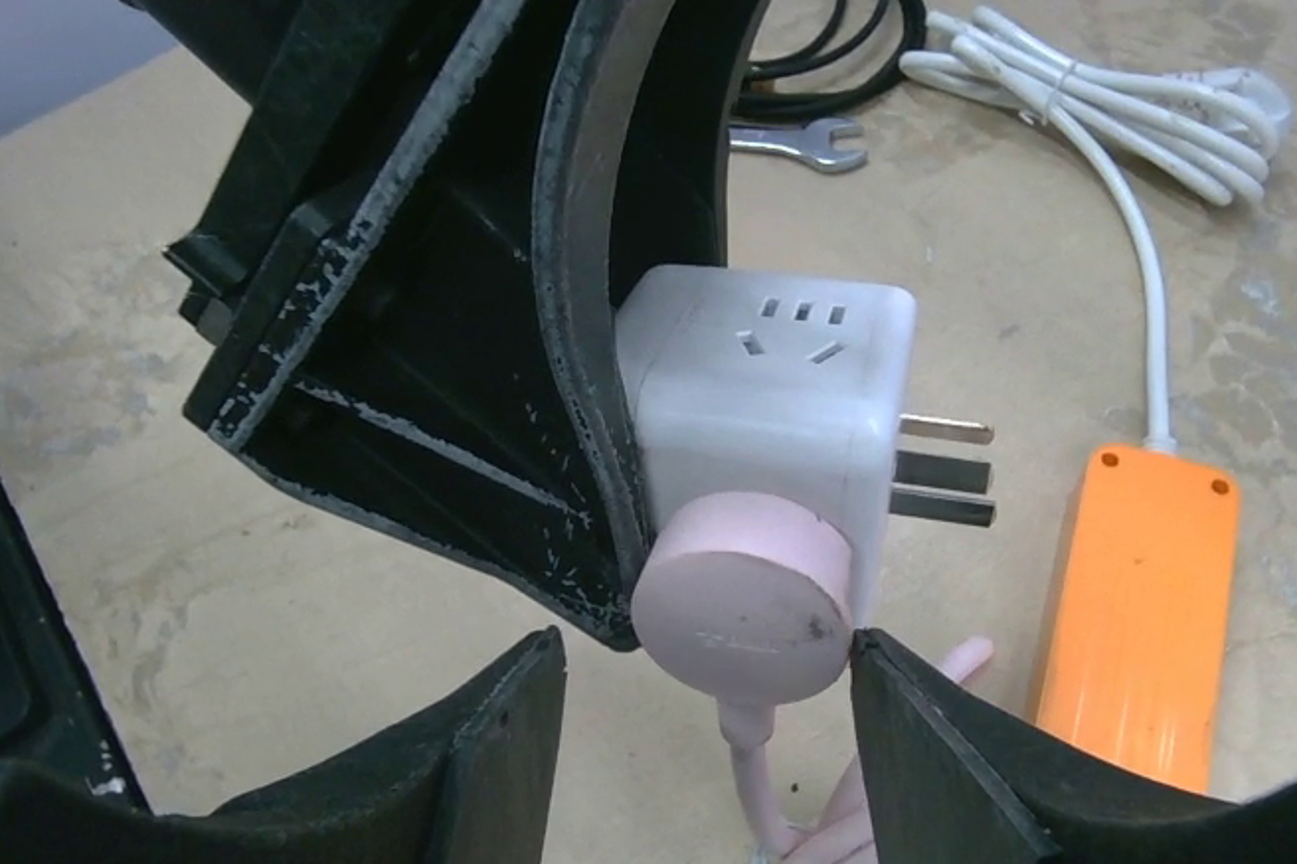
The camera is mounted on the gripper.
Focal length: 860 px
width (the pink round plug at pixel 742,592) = 3.4 cm
